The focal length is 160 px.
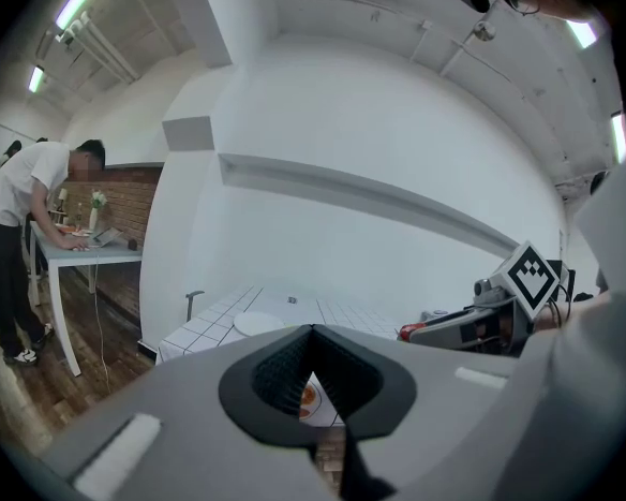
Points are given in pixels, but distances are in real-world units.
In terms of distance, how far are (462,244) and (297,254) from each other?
4.341ft

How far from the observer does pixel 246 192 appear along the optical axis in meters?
0.974

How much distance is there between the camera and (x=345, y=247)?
999 mm

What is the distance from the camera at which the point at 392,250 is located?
1012 millimetres

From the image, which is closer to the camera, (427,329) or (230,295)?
(427,329)

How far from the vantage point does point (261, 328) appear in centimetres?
43.7

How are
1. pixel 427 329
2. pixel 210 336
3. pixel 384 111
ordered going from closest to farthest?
pixel 427 329, pixel 210 336, pixel 384 111

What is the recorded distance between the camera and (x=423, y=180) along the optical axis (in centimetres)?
85.5

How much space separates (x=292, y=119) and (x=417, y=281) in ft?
4.459

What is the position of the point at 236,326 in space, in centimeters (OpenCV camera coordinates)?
(-21.3, 21.2, 40.2)

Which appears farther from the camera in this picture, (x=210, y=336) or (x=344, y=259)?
(x=344, y=259)

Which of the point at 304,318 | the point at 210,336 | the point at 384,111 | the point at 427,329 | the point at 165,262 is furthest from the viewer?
the point at 384,111

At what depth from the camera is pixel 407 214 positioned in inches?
40.13

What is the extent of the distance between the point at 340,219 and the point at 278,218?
389 millimetres

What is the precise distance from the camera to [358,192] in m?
1.004

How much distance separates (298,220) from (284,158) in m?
0.375

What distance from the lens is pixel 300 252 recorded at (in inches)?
38.86

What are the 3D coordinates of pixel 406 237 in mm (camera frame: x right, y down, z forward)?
(645, -88, 1017)

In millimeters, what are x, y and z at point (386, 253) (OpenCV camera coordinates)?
(484, 22, 1010)

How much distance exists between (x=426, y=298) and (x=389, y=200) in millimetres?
769

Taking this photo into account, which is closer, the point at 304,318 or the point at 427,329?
the point at 427,329

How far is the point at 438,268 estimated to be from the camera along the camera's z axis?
3.374 ft

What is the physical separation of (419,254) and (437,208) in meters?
0.362
